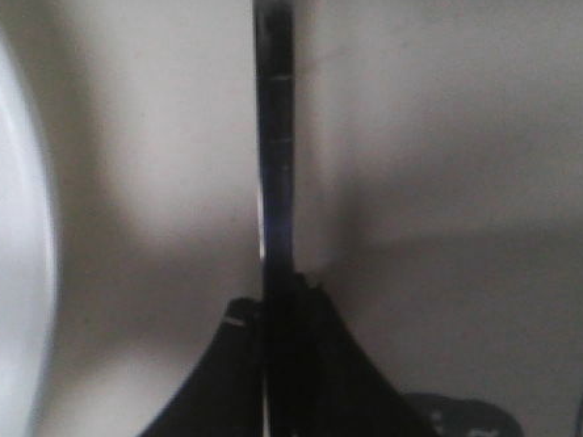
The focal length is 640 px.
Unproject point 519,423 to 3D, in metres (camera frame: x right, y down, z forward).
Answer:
(0.044, 0.040, 0.132)

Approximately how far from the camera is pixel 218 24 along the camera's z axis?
0.392ft

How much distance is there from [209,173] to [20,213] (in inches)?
1.47

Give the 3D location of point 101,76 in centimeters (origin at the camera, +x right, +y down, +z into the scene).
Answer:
(-3.7, -2.8, 12.4)

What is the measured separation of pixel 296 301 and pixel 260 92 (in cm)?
3.9

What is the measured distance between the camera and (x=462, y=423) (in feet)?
0.437

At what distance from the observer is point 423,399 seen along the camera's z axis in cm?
13.3

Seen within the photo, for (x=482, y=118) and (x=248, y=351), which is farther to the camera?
(x=482, y=118)

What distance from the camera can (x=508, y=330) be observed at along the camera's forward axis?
0.128 meters

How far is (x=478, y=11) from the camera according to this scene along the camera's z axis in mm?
115

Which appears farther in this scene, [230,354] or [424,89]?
[424,89]

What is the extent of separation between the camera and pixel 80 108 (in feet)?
0.411

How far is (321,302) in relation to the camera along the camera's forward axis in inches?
4.38

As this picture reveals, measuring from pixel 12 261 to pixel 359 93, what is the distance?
7.5cm

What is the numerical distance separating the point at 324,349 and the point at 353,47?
5.6cm

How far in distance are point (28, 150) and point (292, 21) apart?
2.19 inches

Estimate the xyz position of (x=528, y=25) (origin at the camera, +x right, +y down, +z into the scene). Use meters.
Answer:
(0.042, -0.034, 0.115)

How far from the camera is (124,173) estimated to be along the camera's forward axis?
12.7 cm

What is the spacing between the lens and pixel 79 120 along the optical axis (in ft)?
0.412

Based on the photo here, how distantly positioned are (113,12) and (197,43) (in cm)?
1.7

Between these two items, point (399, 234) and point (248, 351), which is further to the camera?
point (399, 234)
